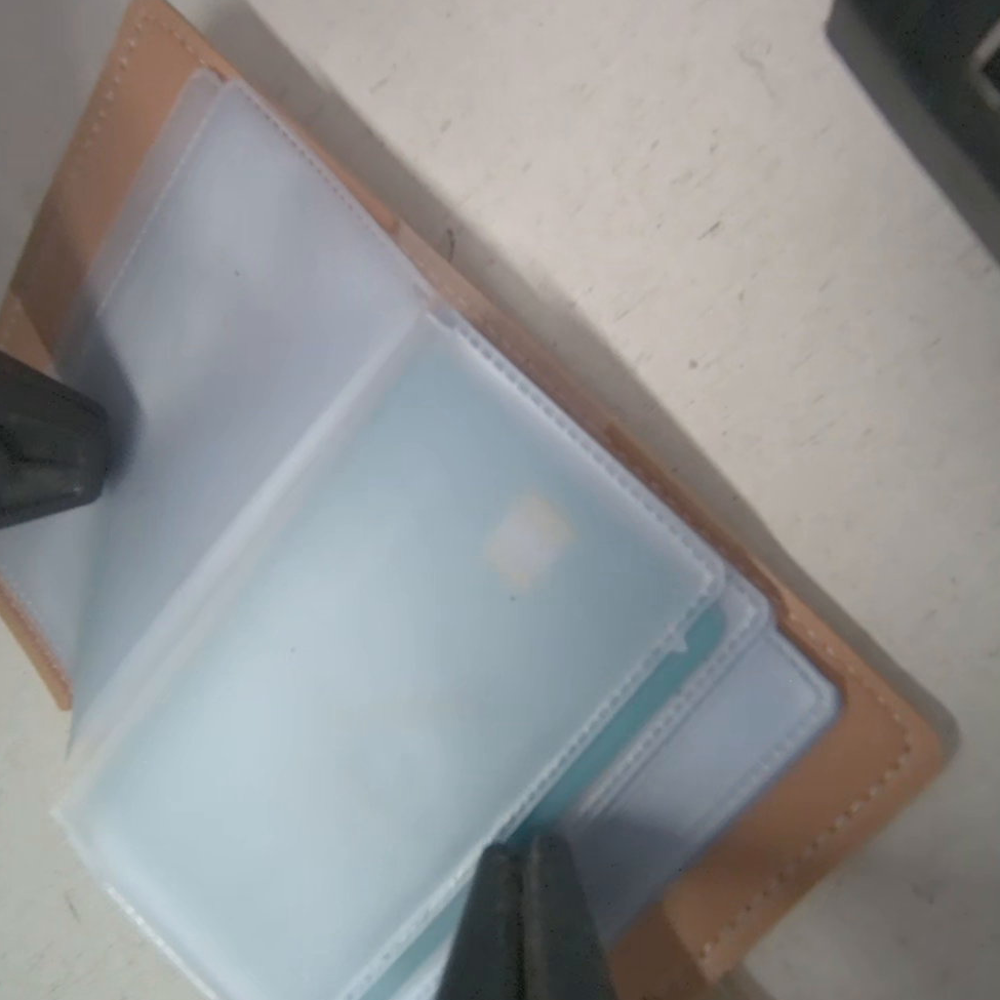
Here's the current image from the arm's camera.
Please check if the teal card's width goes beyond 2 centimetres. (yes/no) yes
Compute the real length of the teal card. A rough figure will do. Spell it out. ten centimetres
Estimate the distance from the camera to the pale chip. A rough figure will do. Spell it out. nine centimetres
